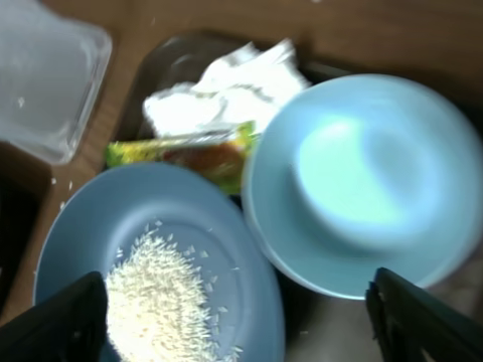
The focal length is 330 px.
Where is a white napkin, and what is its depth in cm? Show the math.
Pixel: (252, 80)
Endpoints: (157, 135), (295, 68)
Apparent size = √((295 - 157)² + (135 - 68)²) = 153 px
True size ≈ 11.2 cm
Distance from the camera = focal length · true size / apparent size = 330 · 11.2 / 153 = 24.2 cm
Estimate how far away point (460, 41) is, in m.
0.20
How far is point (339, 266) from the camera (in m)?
0.20
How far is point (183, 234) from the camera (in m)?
0.26
